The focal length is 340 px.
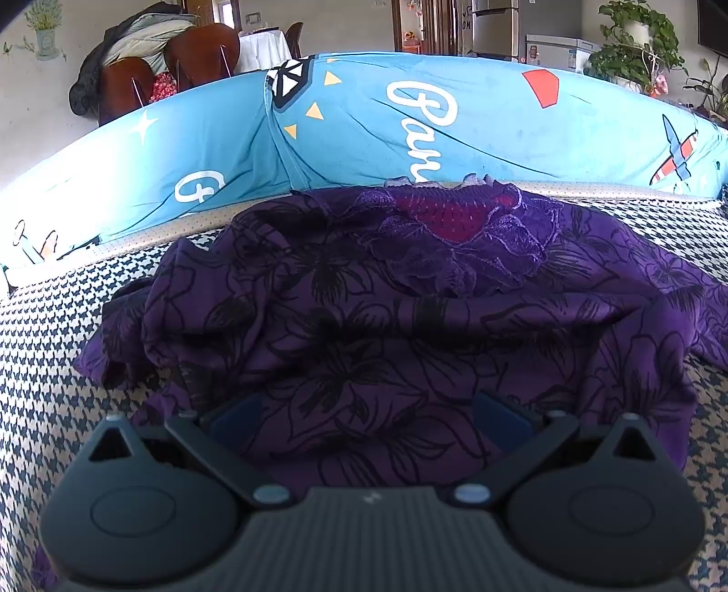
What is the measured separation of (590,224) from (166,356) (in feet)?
1.282

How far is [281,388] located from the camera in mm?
206

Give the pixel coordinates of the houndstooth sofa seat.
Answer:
(41,328)

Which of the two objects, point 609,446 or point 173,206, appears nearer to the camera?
point 609,446

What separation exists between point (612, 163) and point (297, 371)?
1.649 feet

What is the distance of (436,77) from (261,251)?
288 mm

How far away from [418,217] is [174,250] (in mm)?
208

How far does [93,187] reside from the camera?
1.110ft

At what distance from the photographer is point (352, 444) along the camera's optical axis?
174 mm

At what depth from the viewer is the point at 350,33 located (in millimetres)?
2754

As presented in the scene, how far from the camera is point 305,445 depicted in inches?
7.02

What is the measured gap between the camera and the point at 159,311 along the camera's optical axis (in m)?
0.170

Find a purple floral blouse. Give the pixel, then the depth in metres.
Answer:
[386,328], 0.209 metres

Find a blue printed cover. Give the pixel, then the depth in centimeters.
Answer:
(410, 122), 34.8 centimeters

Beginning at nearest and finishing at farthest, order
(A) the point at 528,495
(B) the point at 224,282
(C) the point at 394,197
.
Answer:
(A) the point at 528,495 < (B) the point at 224,282 < (C) the point at 394,197

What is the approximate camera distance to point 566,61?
117.3 cm

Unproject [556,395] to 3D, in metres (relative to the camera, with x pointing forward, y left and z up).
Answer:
(0.187, -0.116, -0.050)

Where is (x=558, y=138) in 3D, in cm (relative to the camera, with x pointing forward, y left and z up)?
(35.7, -24.9, 23.5)

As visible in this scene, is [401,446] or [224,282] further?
[224,282]

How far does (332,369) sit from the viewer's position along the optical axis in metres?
0.214
